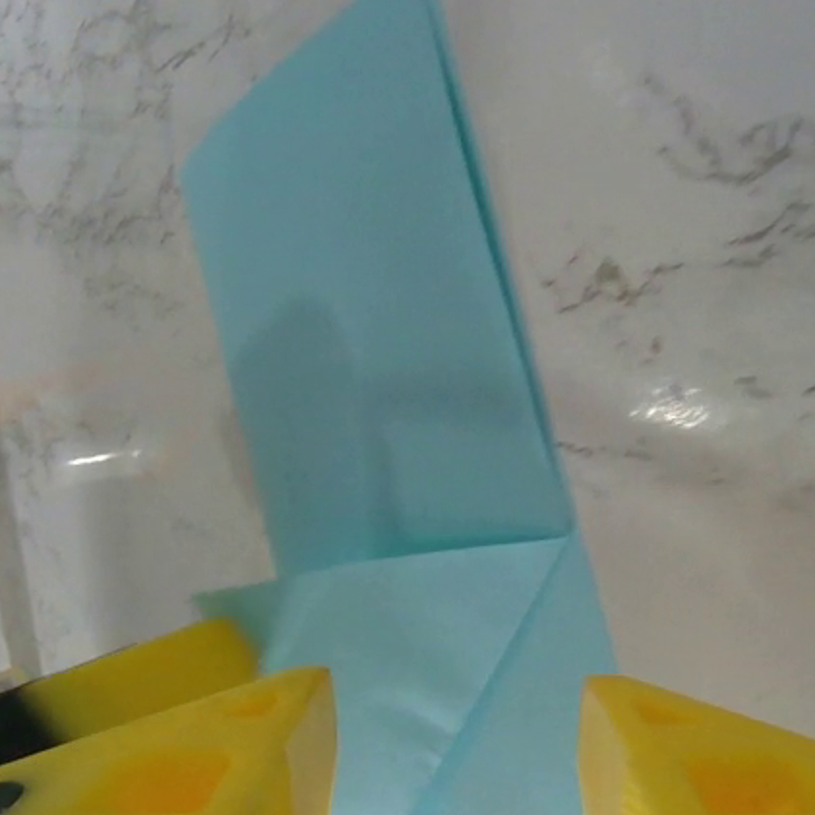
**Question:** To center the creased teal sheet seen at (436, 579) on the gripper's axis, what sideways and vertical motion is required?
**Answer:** left by 0.005 m; down by 0.024 m

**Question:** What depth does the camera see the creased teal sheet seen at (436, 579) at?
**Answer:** 0.156 m

